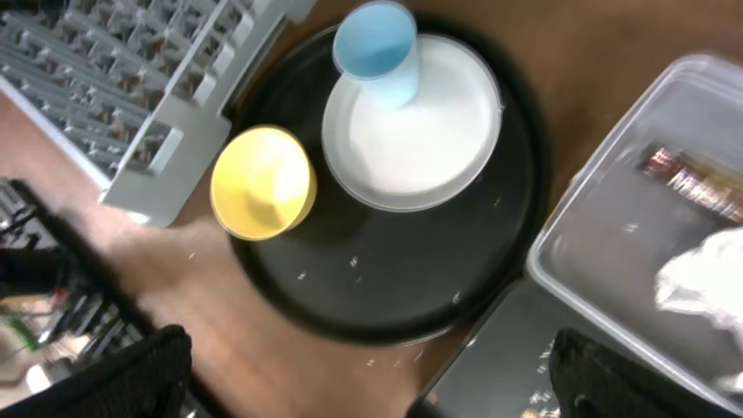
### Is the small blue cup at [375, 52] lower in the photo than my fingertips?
No.

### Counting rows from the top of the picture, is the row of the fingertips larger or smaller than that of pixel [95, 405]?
Smaller.

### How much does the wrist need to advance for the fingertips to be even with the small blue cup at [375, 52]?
Approx. 33.3 cm.

